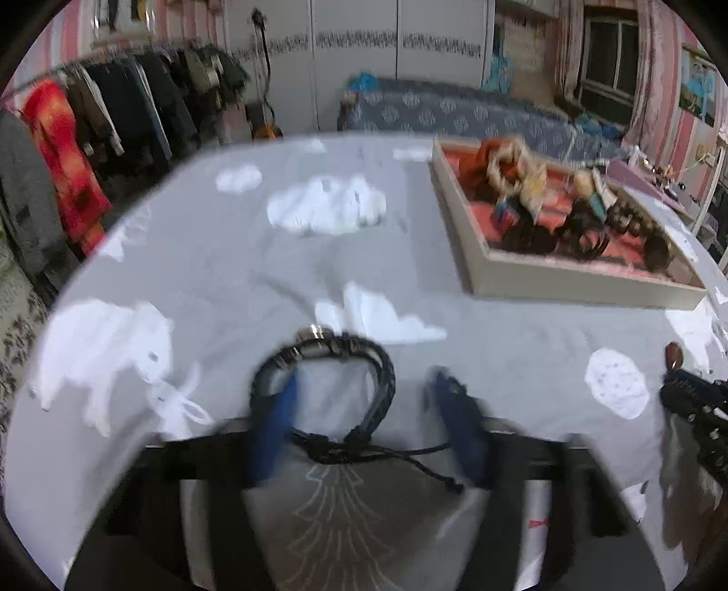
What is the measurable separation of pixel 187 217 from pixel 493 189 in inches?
12.34

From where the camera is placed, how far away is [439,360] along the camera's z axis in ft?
0.462

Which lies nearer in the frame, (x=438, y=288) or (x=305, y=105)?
(x=438, y=288)

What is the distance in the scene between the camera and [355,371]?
13.7cm

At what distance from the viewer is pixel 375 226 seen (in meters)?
0.222

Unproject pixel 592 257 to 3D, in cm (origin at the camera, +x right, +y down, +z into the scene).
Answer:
(21.0, -3.8, 19.3)

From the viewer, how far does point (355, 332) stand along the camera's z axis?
153 mm

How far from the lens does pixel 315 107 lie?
2624 millimetres

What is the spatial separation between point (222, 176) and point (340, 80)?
3092mm

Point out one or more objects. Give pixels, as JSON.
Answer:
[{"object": "black braided bracelet", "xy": [328, 391]}]

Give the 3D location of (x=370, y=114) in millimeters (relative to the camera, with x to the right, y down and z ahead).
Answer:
(28, -866, 1117)

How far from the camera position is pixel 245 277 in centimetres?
18.3

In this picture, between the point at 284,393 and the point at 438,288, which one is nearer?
the point at 284,393

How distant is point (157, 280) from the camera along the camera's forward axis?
7.23 inches

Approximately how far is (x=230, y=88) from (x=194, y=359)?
2.402m

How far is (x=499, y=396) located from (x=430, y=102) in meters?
1.387

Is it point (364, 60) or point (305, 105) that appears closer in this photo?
point (364, 60)

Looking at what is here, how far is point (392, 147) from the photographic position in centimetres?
35.9
